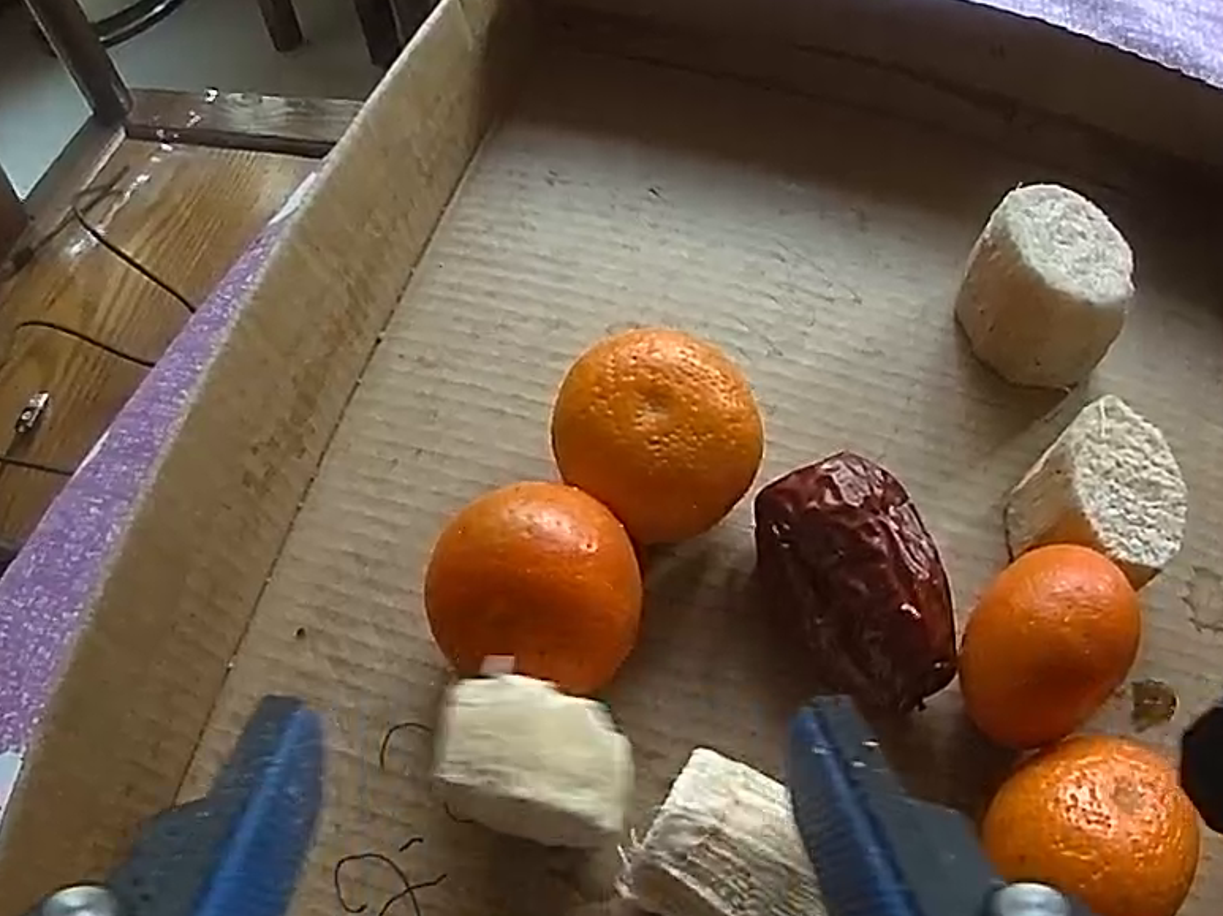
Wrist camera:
Is it the shallow cardboard tray or the wrinkled red date that's farther from the camera? Answer in a sentence.
Answer:
The shallow cardboard tray is further.
the wrinkled red date how wide
Measure in mm. Tell me briefly.
Answer:
About 29 mm, judging by the image.
If I'm looking through this camera, how far away is the mandarin, in mm? Tell me briefly.
Answer:
Looks like 118 mm.
